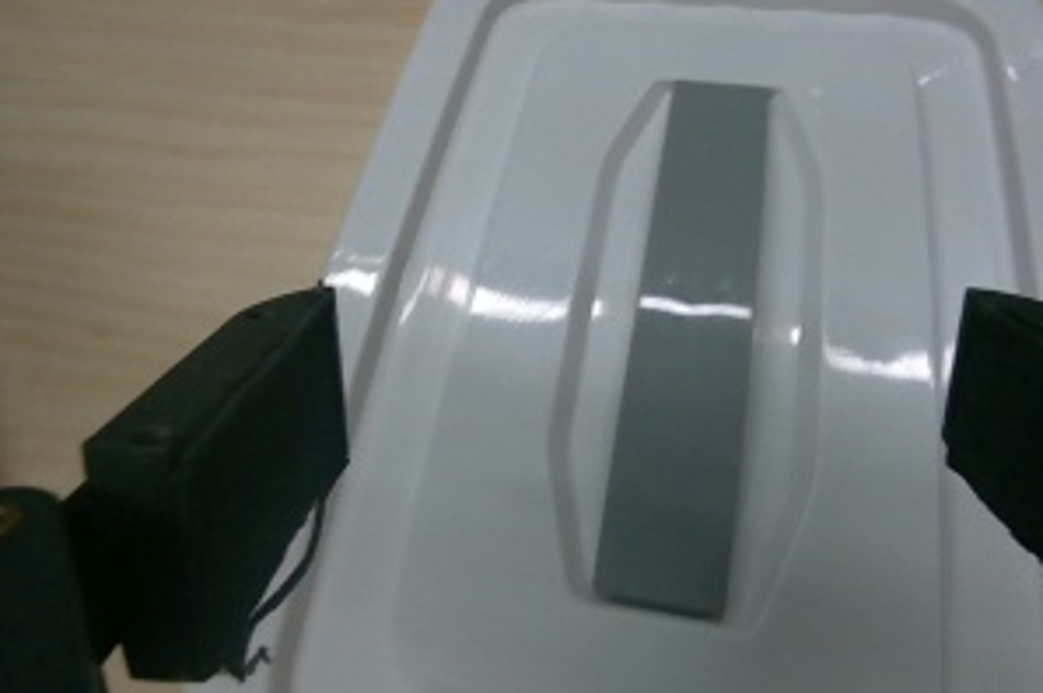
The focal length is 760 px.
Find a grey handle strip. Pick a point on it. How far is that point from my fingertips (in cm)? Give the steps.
Where the fingertips would meet: pixel (636, 320), depth: about 11.2 cm
Grey handle strip: pixel (694, 334), depth: about 16.3 cm
Forward = object depth - fingertip depth = 16.3 - 11.2 = 5.1 cm
Right of the fingertips: about 1.6 cm
Down from the fingertips: about 0.6 cm
Distance = sqrt(forward^2 + right^2 + down^2) = sqrt(5.1^2 + 1.6^2 + 0.6^2) = 5.4 cm
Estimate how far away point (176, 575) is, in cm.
6.4
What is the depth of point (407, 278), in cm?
18.1
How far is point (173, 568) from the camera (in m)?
0.063
